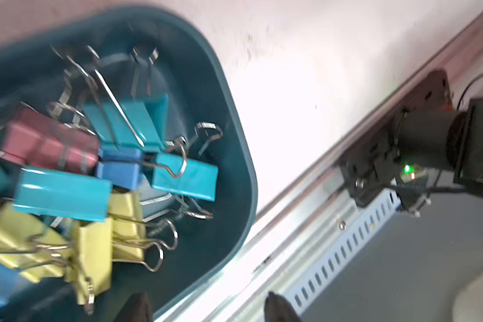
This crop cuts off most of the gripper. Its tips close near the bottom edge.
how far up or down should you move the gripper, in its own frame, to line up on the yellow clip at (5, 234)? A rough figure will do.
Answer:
You'd move 0.03 m down.
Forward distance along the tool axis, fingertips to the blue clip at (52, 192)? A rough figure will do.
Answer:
Close to 0.08 m.
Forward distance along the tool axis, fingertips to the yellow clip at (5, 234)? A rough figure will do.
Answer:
Close to 0.07 m.
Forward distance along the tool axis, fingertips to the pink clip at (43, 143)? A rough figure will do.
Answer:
Close to 0.10 m.
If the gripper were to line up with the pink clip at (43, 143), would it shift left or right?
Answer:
I'm going with left.
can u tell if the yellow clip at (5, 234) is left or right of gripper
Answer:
Should be left.
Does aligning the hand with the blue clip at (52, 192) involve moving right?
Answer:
no
